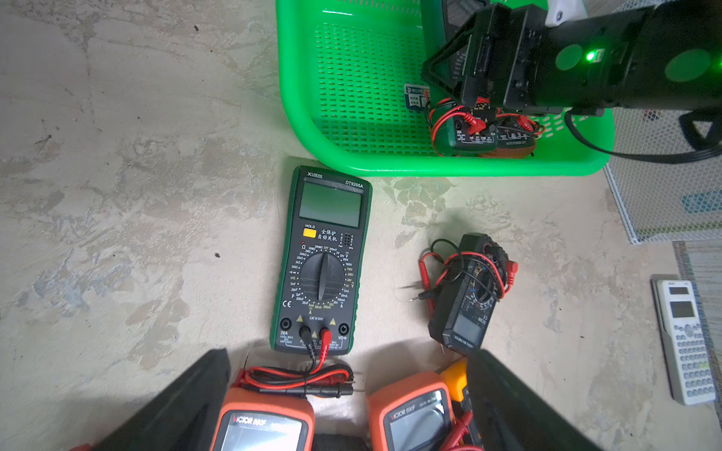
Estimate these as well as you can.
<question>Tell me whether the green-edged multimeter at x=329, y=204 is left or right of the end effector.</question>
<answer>Left.</answer>
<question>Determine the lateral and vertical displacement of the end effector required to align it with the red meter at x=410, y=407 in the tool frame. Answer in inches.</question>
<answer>2.1 inches to the right; 6.1 inches down.</answer>
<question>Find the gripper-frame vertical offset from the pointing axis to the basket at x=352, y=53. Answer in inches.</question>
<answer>4.7 inches up.</answer>
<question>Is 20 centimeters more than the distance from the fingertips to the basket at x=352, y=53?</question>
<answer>Nope.</answer>
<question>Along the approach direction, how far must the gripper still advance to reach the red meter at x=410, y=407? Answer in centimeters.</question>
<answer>6.8 centimeters.</answer>
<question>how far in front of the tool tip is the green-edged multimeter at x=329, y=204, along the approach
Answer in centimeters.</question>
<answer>17.4 centimeters.</answer>
